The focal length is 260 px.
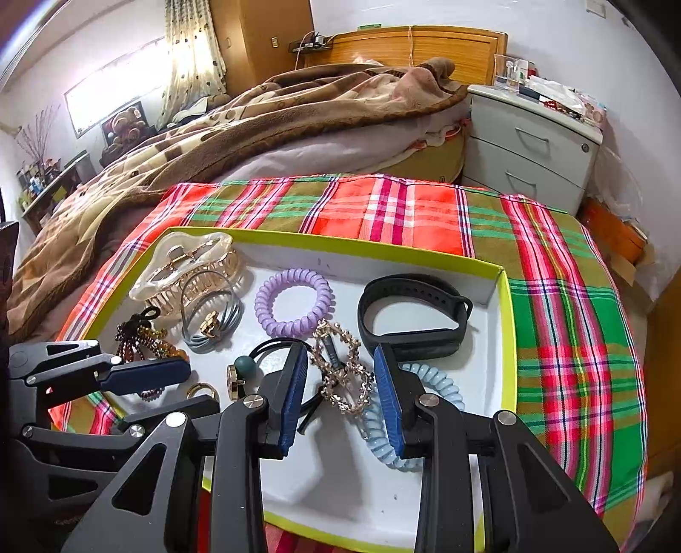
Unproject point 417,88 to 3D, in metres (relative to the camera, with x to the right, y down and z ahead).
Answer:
(0.220, -0.550, 0.555)

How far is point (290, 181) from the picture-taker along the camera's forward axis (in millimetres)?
283

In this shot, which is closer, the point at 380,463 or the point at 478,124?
the point at 380,463

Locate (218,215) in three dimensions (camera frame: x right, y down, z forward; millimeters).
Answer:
(-133, -78, 261)

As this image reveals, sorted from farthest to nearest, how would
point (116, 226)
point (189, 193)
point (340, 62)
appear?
point (340, 62)
point (116, 226)
point (189, 193)

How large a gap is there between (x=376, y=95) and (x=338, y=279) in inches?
34.44

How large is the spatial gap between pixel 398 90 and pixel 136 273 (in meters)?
0.77

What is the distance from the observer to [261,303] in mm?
166

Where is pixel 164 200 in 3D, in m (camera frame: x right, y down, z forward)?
(-0.269, -0.132, 0.324)

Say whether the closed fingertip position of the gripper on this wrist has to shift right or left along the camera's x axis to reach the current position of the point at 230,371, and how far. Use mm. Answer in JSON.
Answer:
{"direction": "left", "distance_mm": 59}

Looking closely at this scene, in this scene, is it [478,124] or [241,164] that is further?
[478,124]

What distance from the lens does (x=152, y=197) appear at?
0.37m

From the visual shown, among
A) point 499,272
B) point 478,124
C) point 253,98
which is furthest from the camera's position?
point 253,98

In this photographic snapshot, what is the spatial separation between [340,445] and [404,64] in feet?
4.73

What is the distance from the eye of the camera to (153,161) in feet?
2.05

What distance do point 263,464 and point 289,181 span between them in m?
0.28

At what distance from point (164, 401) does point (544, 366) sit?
24.0cm

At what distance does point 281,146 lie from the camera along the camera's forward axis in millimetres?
448

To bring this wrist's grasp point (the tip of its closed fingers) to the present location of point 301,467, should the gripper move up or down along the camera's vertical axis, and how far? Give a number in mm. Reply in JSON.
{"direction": "down", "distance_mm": 52}

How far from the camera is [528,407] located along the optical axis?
0.11 meters

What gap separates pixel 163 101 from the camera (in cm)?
140.4

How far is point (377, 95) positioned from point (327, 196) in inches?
30.08

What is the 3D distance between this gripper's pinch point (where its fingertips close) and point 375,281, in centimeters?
5.2

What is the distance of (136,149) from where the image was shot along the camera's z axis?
1028 millimetres

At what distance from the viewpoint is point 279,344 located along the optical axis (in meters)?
0.15

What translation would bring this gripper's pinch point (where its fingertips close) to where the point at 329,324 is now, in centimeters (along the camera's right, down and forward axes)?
(-0.6, -1.5, 1.4)

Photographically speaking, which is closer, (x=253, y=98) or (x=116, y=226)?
(x=116, y=226)
